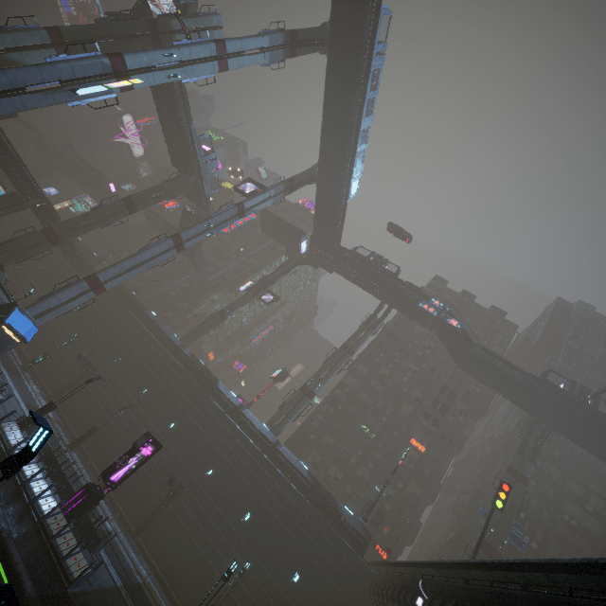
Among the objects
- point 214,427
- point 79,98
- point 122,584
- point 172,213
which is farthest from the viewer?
point 172,213

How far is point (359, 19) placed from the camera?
29.7m

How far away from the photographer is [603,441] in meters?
33.6

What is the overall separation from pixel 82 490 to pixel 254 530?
16164 millimetres

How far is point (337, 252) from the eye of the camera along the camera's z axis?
50.3 metres

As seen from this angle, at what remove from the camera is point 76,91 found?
20078 mm

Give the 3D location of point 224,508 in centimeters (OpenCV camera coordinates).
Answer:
(-728, 1918, 2822)

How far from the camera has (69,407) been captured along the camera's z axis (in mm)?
33594

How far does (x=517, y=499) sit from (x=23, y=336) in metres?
48.6

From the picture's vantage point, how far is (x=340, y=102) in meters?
35.7

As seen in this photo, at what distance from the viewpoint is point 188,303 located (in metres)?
58.3

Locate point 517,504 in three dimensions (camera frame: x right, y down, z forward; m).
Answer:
(23.38, 21.93, 33.03)

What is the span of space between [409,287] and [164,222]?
45473 mm

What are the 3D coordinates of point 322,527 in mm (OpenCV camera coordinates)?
(1758, 20364, 27438)

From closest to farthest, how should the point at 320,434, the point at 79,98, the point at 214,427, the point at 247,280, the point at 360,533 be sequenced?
the point at 79,98 → the point at 360,533 → the point at 214,427 → the point at 320,434 → the point at 247,280

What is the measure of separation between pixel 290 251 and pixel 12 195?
38.6m

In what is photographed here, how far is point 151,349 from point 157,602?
24790 mm

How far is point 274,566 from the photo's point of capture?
25734mm

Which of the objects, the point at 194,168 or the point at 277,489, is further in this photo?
the point at 194,168

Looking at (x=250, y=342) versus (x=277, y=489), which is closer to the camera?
(x=277, y=489)

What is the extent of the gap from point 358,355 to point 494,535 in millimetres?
29975

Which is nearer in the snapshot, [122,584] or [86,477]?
[122,584]

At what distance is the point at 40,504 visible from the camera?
52.6 feet
